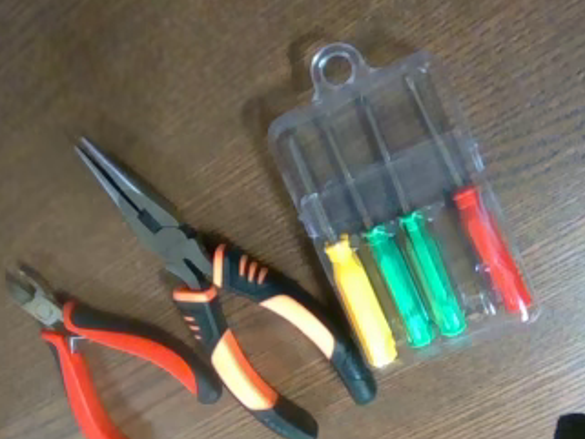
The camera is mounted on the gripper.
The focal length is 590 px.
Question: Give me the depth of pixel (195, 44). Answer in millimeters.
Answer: 249mm.

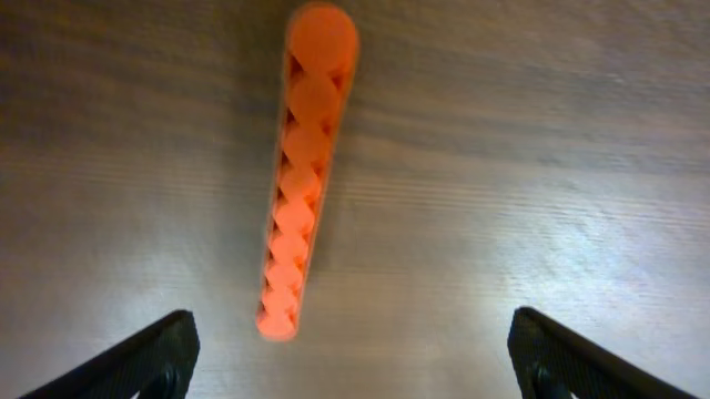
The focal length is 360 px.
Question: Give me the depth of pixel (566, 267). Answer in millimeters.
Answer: 164mm.

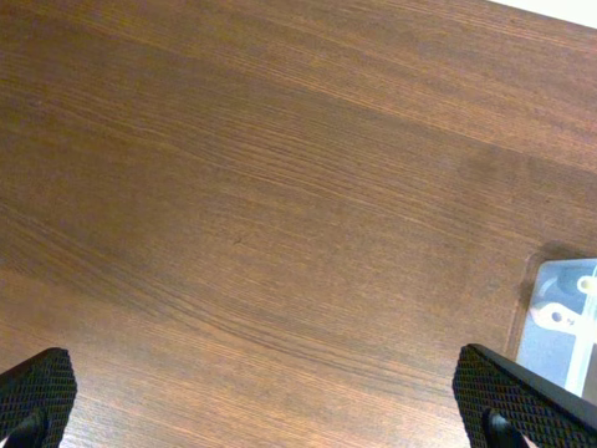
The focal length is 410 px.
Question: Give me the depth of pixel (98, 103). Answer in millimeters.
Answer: 421mm.

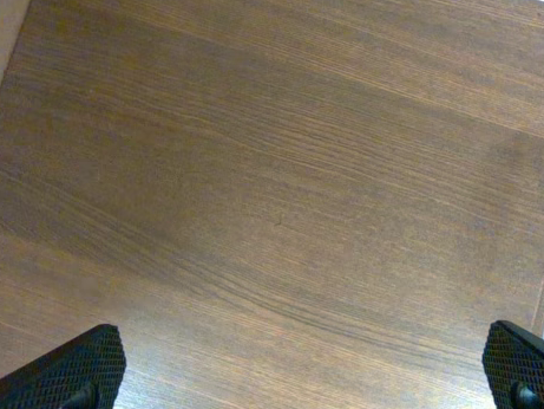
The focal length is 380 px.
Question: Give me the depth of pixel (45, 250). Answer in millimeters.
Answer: 455mm.

